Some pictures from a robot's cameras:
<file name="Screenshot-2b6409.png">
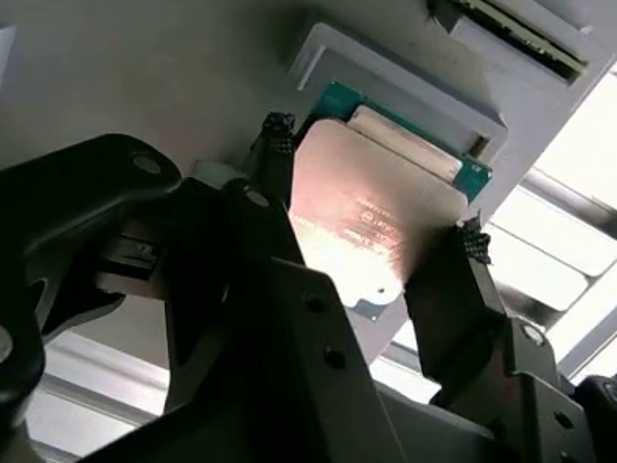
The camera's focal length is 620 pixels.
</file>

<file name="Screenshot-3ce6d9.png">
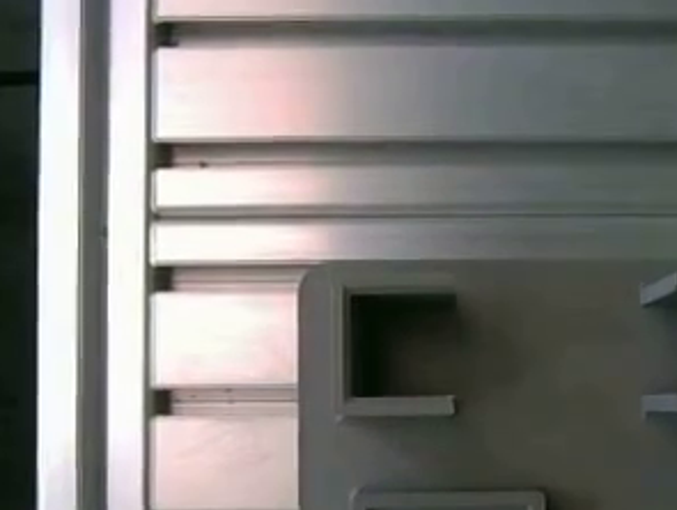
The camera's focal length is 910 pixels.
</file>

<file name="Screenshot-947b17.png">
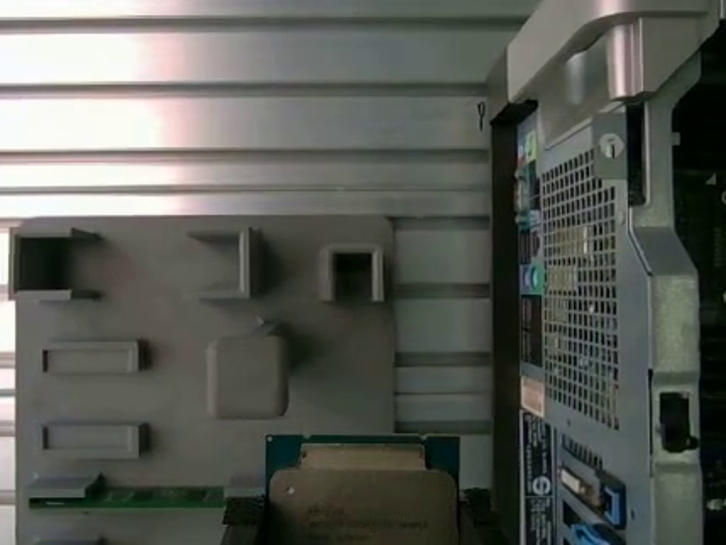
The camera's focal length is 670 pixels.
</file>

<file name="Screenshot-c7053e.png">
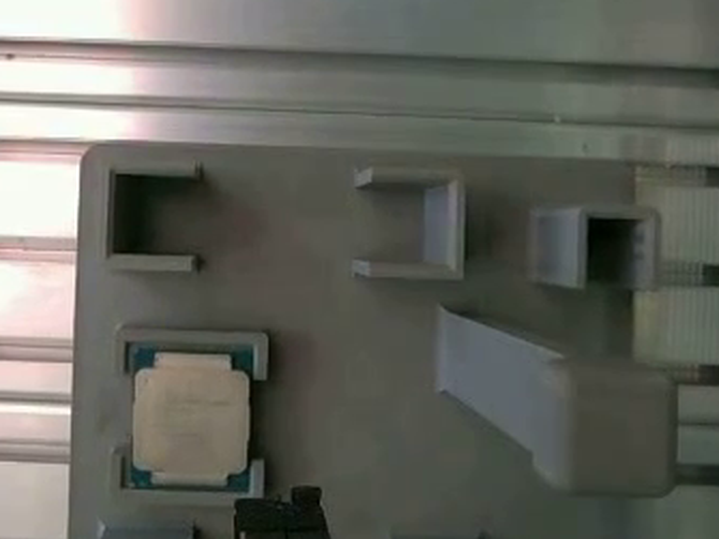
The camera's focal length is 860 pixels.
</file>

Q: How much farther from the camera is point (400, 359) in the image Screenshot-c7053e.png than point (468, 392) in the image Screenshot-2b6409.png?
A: 230 mm
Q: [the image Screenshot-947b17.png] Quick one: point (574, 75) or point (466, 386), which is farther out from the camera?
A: Point (466, 386)
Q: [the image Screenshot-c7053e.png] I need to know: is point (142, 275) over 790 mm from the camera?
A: No
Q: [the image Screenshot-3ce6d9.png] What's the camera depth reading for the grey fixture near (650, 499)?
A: 270 mm
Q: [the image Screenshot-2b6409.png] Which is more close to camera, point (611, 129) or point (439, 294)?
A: Point (439, 294)
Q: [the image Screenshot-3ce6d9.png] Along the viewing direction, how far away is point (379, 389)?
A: 284 mm
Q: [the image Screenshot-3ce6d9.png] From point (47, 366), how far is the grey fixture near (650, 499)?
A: 197 mm
